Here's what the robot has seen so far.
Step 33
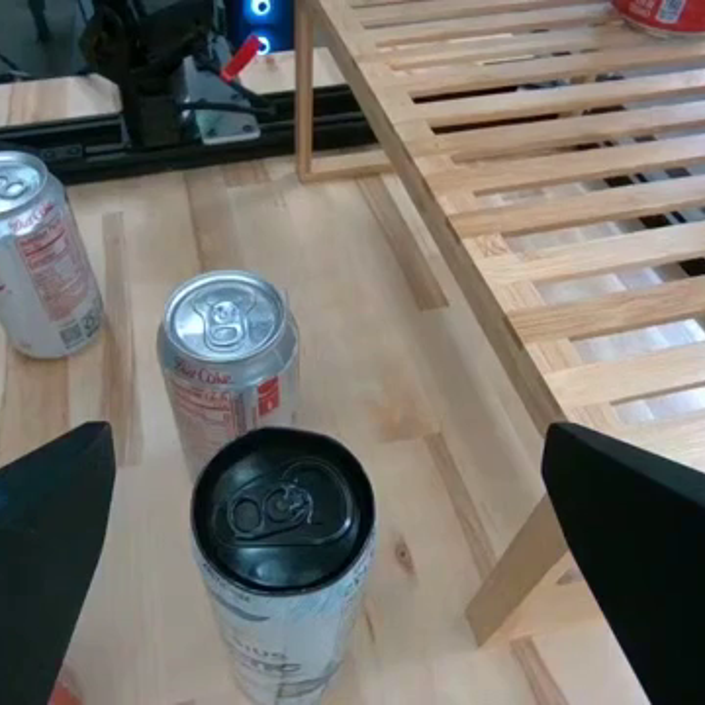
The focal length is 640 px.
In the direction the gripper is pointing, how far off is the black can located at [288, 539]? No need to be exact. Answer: About 6 cm.
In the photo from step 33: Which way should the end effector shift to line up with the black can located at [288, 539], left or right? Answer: Left.
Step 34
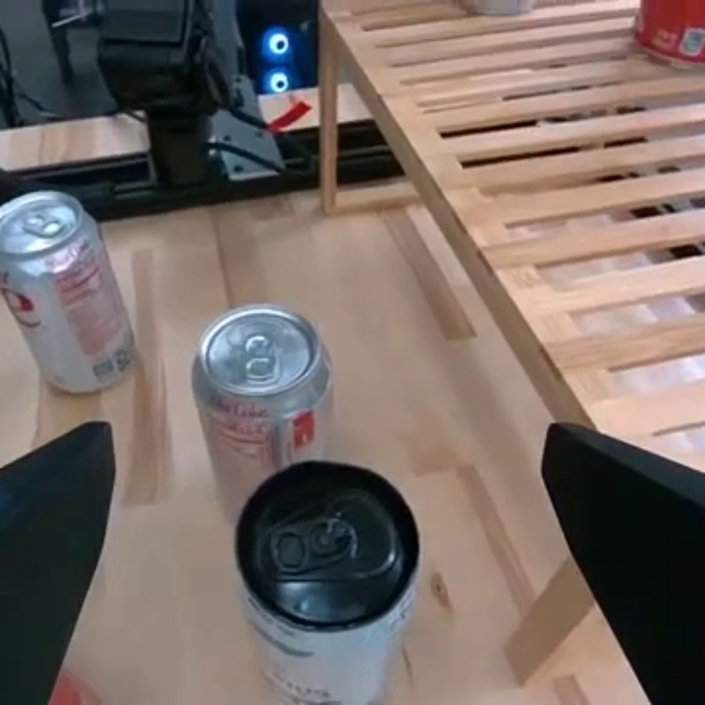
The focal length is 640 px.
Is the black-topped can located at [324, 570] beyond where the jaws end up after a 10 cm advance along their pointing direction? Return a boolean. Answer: False
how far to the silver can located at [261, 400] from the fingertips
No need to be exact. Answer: About 16 cm.
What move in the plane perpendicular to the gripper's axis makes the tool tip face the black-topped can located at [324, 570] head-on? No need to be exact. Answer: Left by 0 cm and down by 7 cm.
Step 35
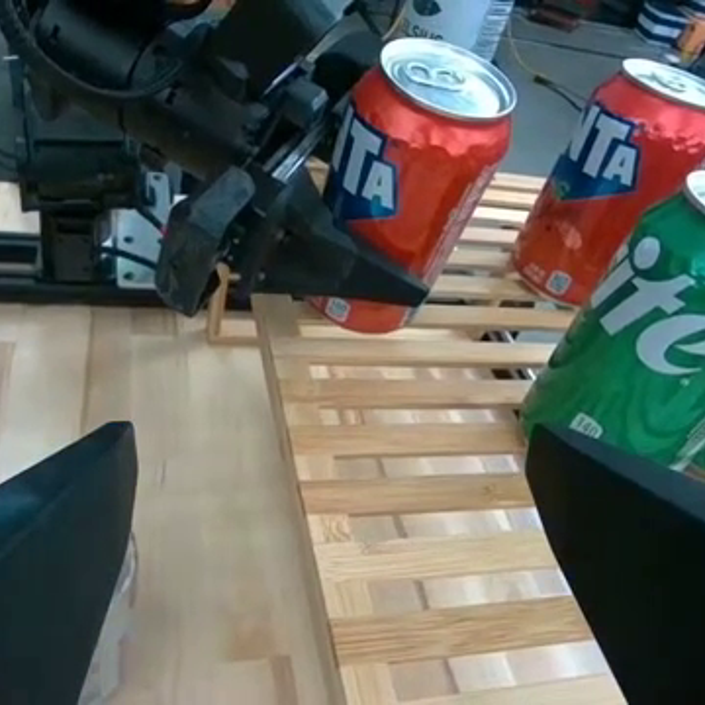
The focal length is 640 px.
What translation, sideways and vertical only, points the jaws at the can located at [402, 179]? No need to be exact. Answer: Right by 3 cm and up by 3 cm.
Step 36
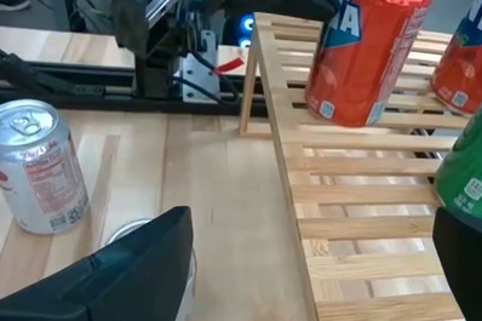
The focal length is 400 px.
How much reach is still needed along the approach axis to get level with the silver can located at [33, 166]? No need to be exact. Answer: About 19 cm.
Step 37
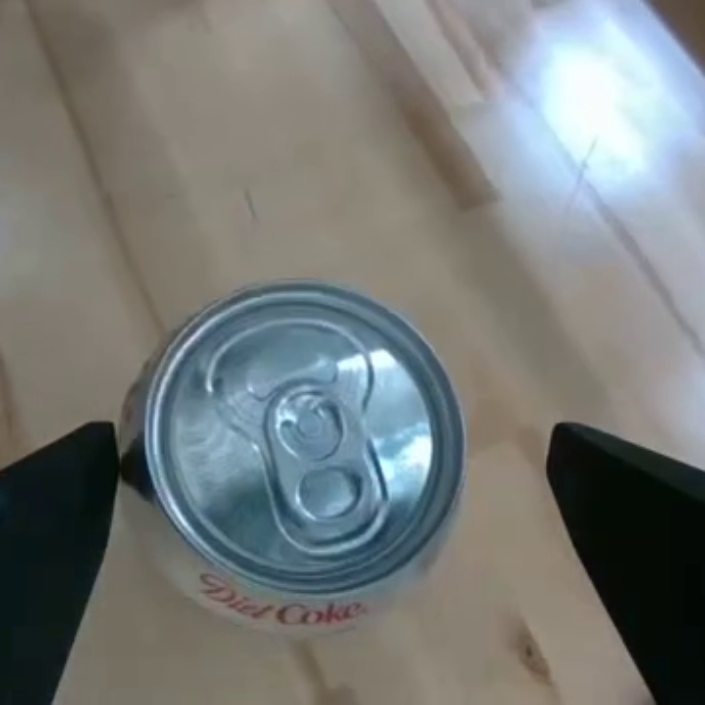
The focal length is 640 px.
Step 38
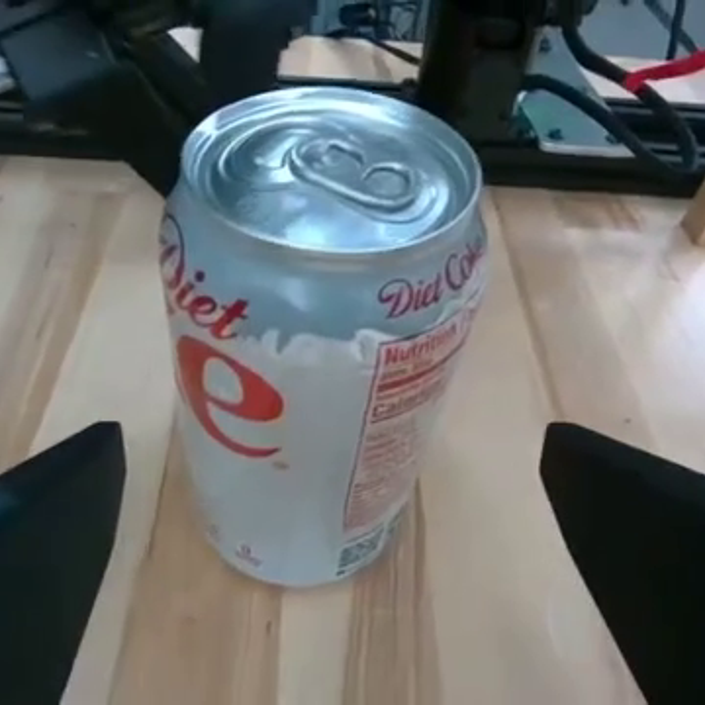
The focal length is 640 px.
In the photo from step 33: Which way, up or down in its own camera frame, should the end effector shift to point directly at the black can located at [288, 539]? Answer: Down.
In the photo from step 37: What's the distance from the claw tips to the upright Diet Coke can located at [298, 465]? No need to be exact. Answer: About 1 cm.
